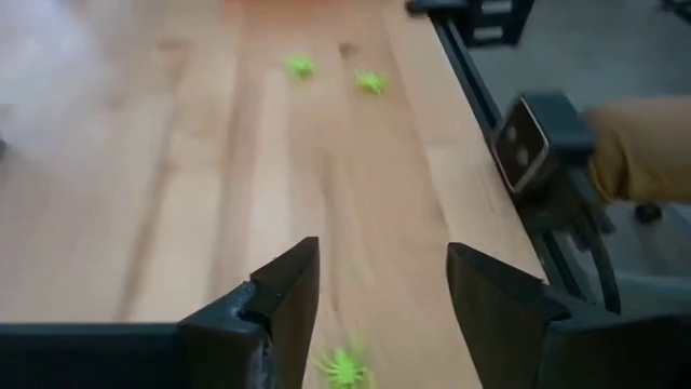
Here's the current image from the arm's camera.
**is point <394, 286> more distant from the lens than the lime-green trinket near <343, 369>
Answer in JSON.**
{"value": true}

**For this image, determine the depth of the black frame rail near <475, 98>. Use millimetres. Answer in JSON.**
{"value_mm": 274}

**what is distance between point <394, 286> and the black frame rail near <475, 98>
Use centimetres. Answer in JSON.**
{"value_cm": 17.1}

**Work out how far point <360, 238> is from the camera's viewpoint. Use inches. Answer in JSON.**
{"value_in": 8.1}

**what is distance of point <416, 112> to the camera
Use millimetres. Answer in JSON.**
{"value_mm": 267}

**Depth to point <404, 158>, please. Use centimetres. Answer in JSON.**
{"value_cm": 24.0}

